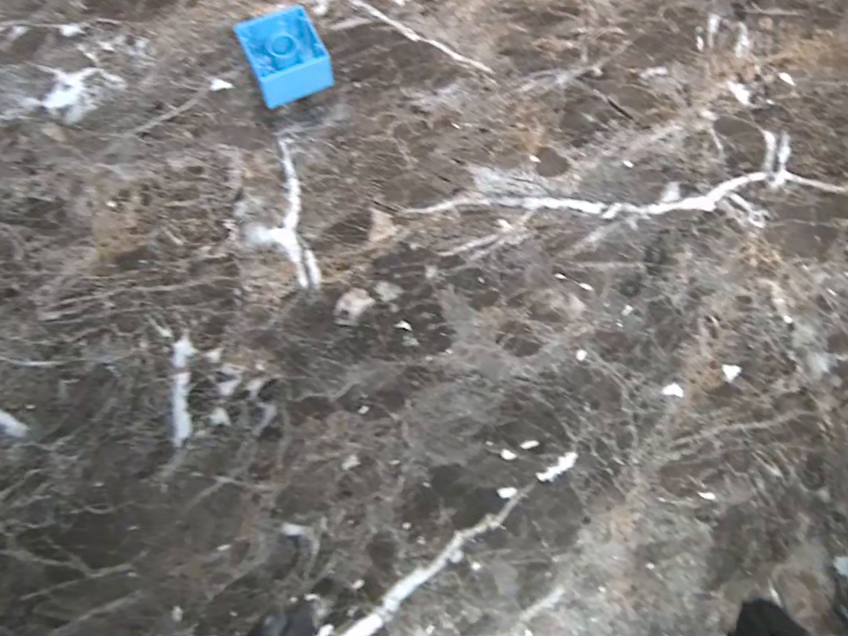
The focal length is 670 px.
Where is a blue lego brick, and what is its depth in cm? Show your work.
Location: (284, 49)
Opposite edges: (270, 15), (304, 96)
Size in the image = sqrt((304 - 270)^2 + (96 - 15)^2) = 88 px
Actual size: about 3.9 cm
Distance from the camera = focal length * actual size / size in the image = 670 * 3.9 / 88 = 29.7 cm
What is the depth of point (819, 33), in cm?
38.2
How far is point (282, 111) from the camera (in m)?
0.314
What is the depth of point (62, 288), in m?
0.267
